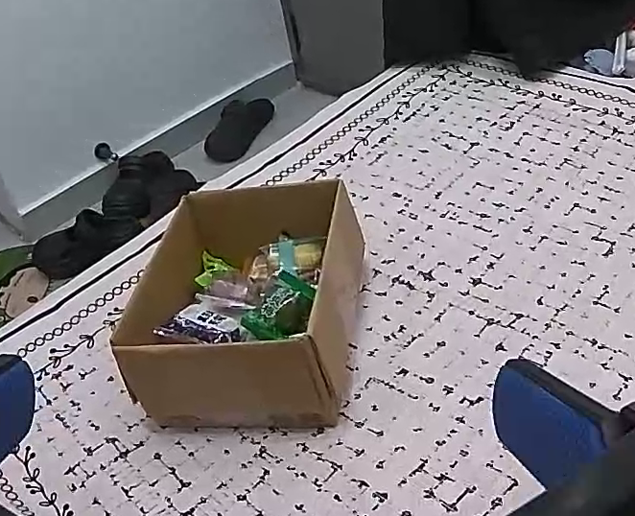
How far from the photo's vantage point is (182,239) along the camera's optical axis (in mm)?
625

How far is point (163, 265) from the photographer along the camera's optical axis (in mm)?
580

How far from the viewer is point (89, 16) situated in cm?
151.4

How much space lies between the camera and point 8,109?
146.4cm

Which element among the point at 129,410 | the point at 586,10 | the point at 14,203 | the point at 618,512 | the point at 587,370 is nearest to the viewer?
the point at 618,512

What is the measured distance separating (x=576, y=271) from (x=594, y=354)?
99 millimetres

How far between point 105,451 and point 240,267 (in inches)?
8.59

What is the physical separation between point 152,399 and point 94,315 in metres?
0.184

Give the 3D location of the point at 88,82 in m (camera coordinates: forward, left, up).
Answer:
(1.579, 0.533, 0.405)

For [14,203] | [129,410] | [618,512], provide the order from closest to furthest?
[618,512] → [129,410] → [14,203]

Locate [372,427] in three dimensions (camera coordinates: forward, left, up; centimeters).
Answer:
(50.3, -4.0, -12.1)

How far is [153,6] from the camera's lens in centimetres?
161.7

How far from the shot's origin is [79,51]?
1530mm

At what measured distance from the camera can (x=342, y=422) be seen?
517mm

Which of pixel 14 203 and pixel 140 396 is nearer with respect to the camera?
pixel 140 396

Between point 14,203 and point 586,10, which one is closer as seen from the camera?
point 586,10

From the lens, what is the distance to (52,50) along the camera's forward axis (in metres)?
1.481

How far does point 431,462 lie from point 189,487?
0.173m

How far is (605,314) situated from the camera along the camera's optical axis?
0.530m

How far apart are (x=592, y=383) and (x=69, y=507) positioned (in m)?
0.393

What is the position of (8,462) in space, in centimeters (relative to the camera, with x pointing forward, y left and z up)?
(54.2, 25.3, -17.6)

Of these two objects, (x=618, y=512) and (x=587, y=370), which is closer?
(x=618, y=512)

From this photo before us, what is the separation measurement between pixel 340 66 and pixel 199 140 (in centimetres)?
42.2
